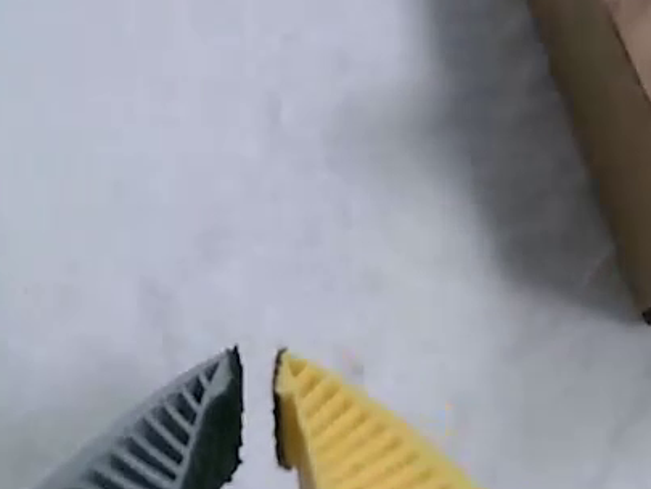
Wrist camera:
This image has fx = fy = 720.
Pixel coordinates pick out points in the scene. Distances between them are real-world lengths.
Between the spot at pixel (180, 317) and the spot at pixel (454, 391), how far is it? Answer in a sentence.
distance from the spot at pixel (454, 391) to the spot at pixel (180, 317) is roughly 8.2 centimetres
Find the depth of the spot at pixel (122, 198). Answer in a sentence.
The spot at pixel (122, 198) lies at roughly 23.6 centimetres from the camera.
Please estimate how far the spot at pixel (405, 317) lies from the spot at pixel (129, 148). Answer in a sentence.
Measured in 3D, the distance from the spot at pixel (405, 317) to the spot at pixel (129, 148) is 11.1 centimetres.
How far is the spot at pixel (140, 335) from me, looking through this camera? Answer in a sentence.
The range from the camera to the spot at pixel (140, 335) is 21.4 centimetres.
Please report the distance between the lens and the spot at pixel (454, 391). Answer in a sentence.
The depth at the spot at pixel (454, 391) is 19.6 centimetres.
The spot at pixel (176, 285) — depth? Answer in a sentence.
Looking through the camera, the spot at pixel (176, 285) is about 22.0 centimetres away.
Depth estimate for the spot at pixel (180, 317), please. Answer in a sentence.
The spot at pixel (180, 317) appears at a camera distance of 21.5 centimetres.
